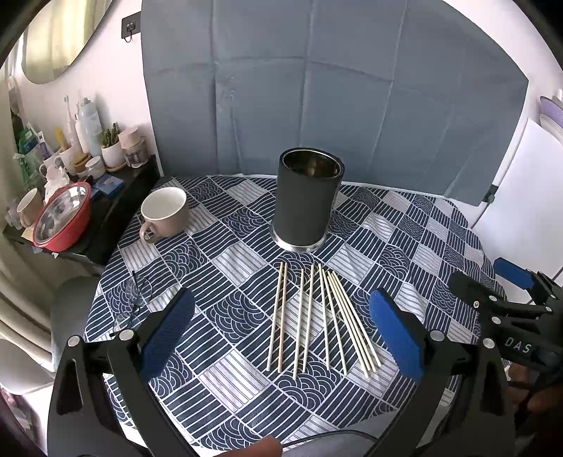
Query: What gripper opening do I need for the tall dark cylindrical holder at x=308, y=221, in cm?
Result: 9.7 cm
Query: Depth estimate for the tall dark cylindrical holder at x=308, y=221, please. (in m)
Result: 0.369 m
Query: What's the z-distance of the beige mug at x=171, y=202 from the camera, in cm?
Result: 41.2 cm
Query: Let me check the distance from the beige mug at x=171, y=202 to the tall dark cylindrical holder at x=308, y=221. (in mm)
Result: 284 mm
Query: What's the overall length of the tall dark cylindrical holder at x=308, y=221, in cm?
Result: 19.7 cm
